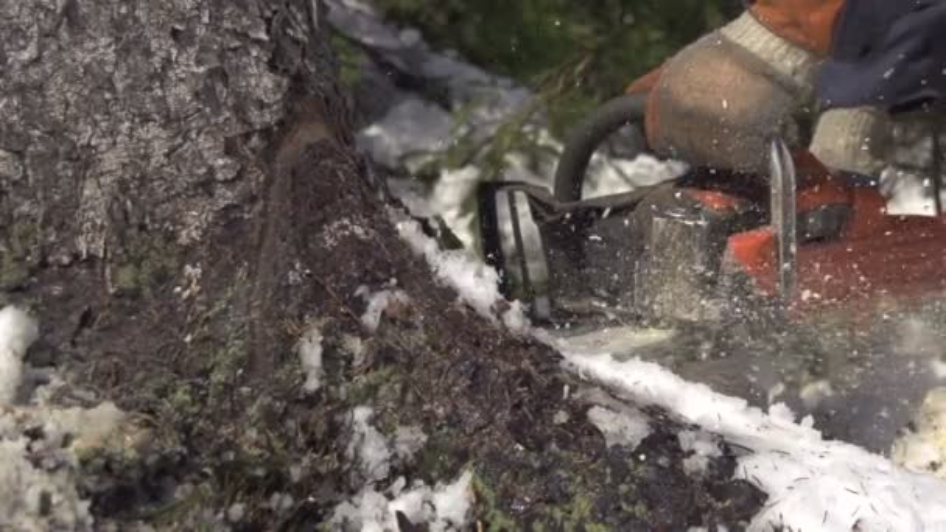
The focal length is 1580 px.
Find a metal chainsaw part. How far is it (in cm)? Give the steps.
Location: (784, 215)
Edge pixels: (780, 139), (788, 301)
Span in pixels = √((788 - 780)² + (301 - 139)²) = 162 px
True span ≈ 10.8 cm
Distance = focal length × true span / span in pixels = 1580 × 10.8 / 162 = 105.3 cm
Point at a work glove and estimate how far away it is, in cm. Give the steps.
Location: (732, 97)
Edge pixels: (649, 142), (814, 53)
Span in pixels = √((814 - 649)² + (142 - 53)²) = 187 px
True span ≈ 13.2 cm
Distance = focal length × true span / span in pixels = 1580 × 13.2 / 187 = 111.5 cm
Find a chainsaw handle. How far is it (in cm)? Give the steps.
Location: (593, 140)
Edge pixels: (554, 193), (635, 94)
Span in pixels = √((635 - 554)² + (193 - 94)²) = 128 px
True span ≈ 10.2 cm
Distance = focal length × true span / span in pixels = 1580 × 10.2 / 128 = 125.9 cm
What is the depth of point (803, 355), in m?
1.041
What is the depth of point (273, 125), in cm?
77.4
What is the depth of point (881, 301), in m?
1.083
